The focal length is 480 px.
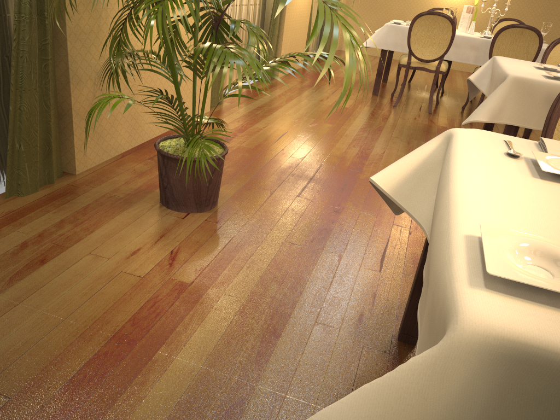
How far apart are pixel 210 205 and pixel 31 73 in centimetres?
98

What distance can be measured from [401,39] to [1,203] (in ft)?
14.0

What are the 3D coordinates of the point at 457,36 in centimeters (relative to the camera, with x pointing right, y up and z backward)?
(181, 177, -496)

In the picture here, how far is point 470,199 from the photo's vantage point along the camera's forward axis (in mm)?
904

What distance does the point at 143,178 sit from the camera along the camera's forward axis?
2.64 meters

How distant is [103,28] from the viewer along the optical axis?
8.17ft

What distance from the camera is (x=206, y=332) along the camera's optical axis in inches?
62.9

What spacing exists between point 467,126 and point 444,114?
43cm

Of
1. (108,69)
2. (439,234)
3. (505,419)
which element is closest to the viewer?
(505,419)

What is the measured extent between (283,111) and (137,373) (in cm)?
320

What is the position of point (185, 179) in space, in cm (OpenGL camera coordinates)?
(-44, 14, -225)

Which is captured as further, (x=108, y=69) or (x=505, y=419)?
(x=108, y=69)

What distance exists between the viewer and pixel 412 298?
1.60m

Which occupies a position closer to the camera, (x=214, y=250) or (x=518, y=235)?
(x=518, y=235)

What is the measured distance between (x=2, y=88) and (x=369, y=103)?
3628 mm

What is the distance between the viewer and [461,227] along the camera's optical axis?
796 mm

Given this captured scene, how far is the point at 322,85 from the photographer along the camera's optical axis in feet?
18.2

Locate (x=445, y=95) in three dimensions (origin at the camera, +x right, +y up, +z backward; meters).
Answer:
(2.03, 1.40, -5.94)

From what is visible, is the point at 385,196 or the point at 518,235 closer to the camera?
the point at 518,235

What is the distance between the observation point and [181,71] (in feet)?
7.90

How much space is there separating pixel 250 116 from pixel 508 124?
202 centimetres

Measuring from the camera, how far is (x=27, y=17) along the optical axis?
2062mm

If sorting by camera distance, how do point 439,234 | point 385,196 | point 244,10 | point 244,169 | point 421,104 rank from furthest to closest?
point 421,104
point 244,10
point 244,169
point 385,196
point 439,234
